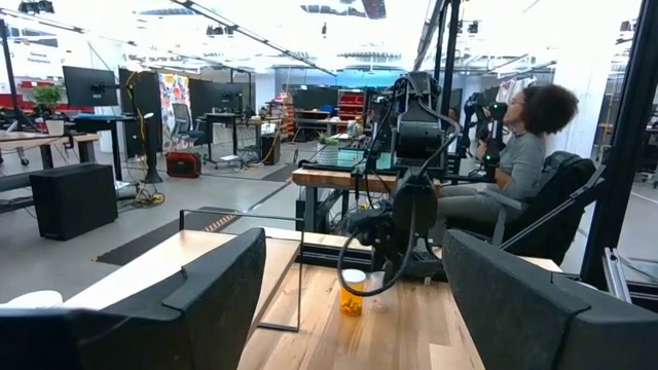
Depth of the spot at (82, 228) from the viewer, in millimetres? 3050
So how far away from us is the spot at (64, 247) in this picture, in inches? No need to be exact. 109
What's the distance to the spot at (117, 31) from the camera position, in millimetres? 4744
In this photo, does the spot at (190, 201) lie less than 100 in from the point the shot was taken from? no
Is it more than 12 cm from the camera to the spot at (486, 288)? no
